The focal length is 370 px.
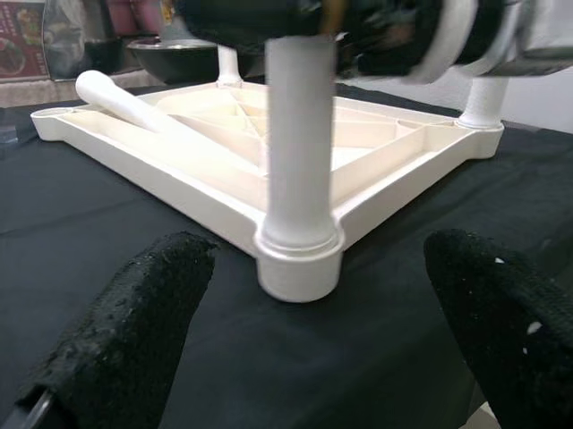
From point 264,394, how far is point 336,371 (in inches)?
1.44

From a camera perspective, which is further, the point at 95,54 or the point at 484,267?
the point at 95,54

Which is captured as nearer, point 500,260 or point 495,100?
point 500,260

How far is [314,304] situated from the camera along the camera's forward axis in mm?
217

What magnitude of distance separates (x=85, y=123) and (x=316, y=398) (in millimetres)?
449

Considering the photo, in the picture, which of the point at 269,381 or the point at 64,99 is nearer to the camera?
the point at 269,381

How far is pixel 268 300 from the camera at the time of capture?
0.22 meters

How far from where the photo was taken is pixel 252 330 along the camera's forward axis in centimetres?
19.9

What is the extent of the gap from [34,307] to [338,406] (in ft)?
0.61

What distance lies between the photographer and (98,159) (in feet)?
1.35

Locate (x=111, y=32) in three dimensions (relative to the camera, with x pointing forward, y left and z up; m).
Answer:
(1.042, 0.515, 0.533)

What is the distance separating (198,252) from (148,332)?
0.03 meters

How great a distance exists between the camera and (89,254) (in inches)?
10.37

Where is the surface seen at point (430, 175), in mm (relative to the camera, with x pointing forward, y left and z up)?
(338, -131, 39)

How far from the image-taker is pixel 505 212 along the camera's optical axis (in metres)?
0.32

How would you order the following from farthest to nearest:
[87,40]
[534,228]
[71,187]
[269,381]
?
[87,40] → [71,187] → [534,228] → [269,381]

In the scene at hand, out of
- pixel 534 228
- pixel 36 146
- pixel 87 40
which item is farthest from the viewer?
pixel 87 40

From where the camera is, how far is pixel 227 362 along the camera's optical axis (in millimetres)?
182

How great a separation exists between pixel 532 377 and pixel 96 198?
1.174 ft

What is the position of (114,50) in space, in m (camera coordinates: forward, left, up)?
(1.052, 0.512, 0.486)

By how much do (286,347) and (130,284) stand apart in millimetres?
137

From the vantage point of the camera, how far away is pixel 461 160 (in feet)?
1.31

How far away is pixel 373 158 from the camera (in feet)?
1.10
